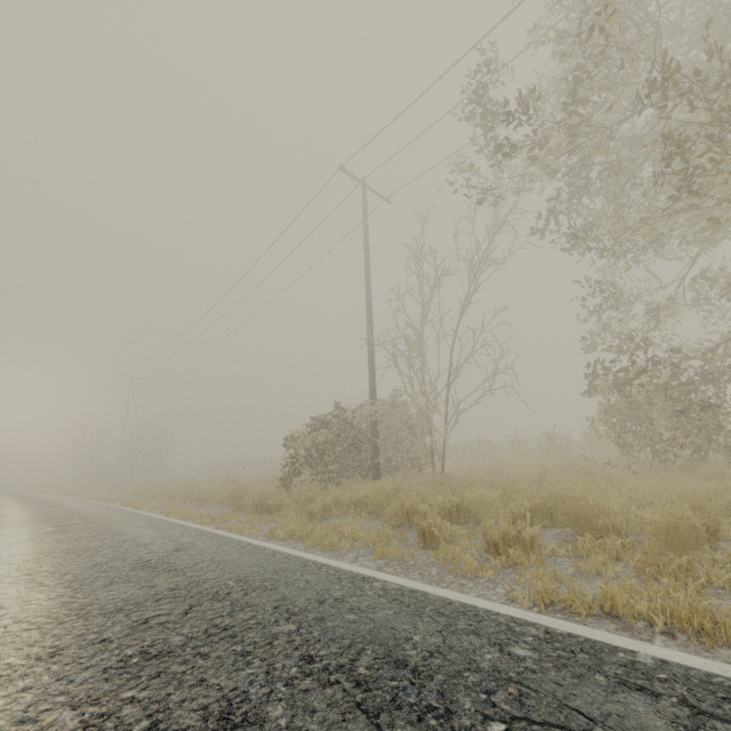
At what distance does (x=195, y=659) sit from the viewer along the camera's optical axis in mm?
1973

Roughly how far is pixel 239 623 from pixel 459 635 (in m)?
1.42

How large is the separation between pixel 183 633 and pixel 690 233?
9.09 metres

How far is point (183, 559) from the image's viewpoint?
4277 mm

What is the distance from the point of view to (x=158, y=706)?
1.59 metres

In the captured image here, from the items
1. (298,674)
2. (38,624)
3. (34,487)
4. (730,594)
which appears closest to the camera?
(298,674)

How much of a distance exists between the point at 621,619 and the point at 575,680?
1.24 m

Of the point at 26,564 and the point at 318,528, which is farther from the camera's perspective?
the point at 318,528

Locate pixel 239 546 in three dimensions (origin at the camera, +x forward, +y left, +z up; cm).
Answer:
(489, 169, -242)

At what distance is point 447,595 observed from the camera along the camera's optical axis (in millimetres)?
2779

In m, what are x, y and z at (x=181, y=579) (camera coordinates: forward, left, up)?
(3.46, 1.75, -2.03)

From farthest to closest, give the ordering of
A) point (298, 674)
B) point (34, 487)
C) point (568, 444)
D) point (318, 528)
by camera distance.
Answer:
point (34, 487), point (568, 444), point (318, 528), point (298, 674)

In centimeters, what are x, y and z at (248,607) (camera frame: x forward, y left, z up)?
(269, 86, -178)

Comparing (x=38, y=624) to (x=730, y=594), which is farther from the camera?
(x=730, y=594)

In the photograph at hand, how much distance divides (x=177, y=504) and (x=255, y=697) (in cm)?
1286

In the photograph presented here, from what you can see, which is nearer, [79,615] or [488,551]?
[79,615]

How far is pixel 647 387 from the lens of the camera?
8008mm

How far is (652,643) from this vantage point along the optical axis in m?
1.99

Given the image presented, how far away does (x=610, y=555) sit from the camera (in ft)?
12.4

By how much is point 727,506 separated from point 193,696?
6.98 metres

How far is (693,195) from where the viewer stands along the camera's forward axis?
5.32 m

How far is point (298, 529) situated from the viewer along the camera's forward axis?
6070 mm
